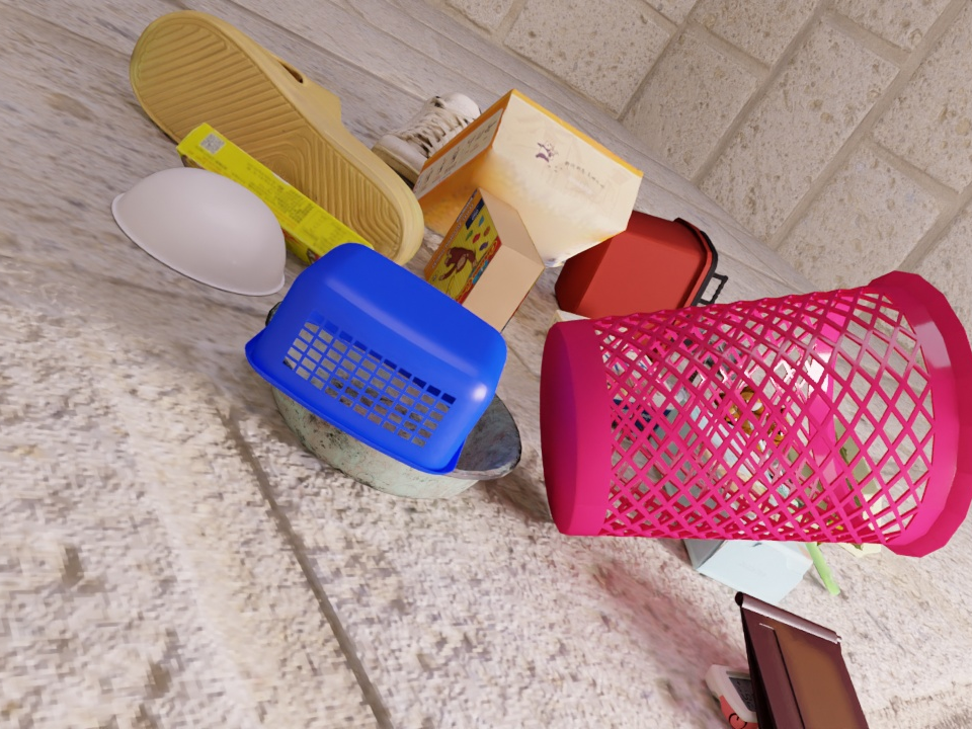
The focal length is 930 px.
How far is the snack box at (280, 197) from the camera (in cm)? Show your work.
Endpoints: (183, 138), (332, 248)
True size ≈ 13.0 cm
Size in the image = √((332 − 183)² + (248 − 138)²) = 185 px
Depth = focal length × true size / size in the image = 930 × 13.0 / 185 = 65.4 cm
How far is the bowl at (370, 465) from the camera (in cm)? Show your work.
Endpoints: (286, 423), (519, 433)
True size ≈ 13.1 cm
Size in the image = √((519 − 286)² + (433 − 423)²) = 233 px
Depth = focal length × true size / size in the image = 930 × 13.1 / 233 = 52.3 cm
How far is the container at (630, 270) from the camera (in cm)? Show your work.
Endpoints: (554, 294), (727, 276)
True size ≈ 18.6 cm
Size in the image = √((727 − 554)² + (294 − 276)²) = 174 px
Depth = focal length × true size / size in the image = 930 × 18.6 / 174 = 99.4 cm
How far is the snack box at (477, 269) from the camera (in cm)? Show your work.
Endpoints: (514, 210), (453, 299)
True size ≈ 8.8 cm
Size in the image = √((514 − 453)² + (299 − 210)²) = 108 px
Depth = focal length × true size / size in the image = 930 × 8.8 / 108 = 75.8 cm
